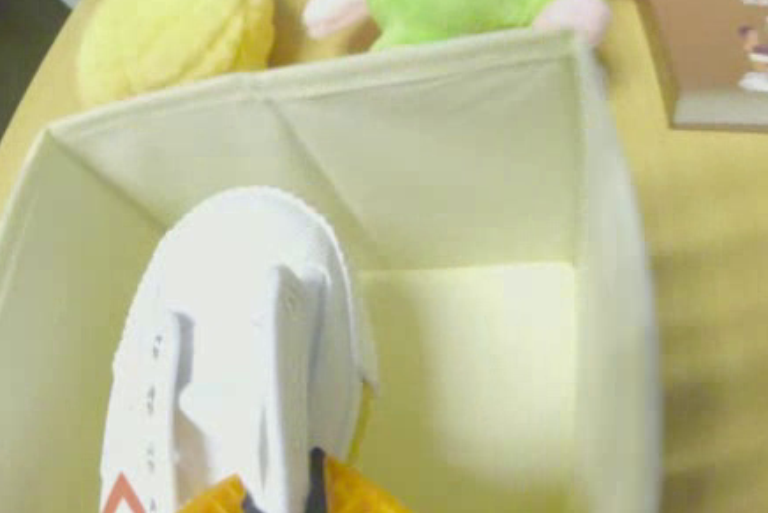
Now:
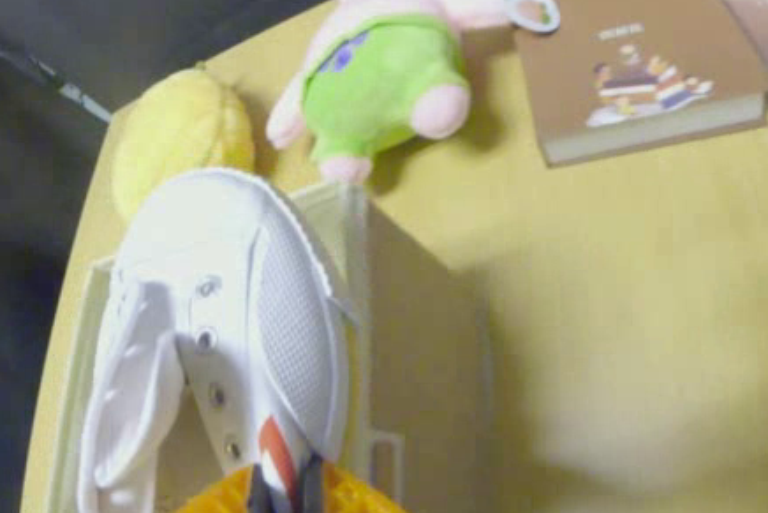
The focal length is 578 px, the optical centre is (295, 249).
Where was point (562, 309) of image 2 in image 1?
[678, 302]
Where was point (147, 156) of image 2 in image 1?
[135, 16]
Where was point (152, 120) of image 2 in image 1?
out of view
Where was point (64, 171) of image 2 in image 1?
[6, 56]
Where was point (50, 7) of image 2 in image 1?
out of view
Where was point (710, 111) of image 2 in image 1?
out of view
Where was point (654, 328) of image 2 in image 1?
out of view
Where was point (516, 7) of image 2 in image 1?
out of view
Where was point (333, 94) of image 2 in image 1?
out of view
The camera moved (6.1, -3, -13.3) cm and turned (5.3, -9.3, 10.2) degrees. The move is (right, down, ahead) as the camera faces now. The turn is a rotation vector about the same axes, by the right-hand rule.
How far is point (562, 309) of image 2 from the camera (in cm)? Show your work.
Match in image 1: (678, 302)
Lens distortion: too large to triangulate
Depth by eye: about 33.9 cm
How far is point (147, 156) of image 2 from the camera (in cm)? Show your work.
Match in image 1: (135, 16)
Lens distortion: too large to triangulate
Depth by eye: about 55.9 cm
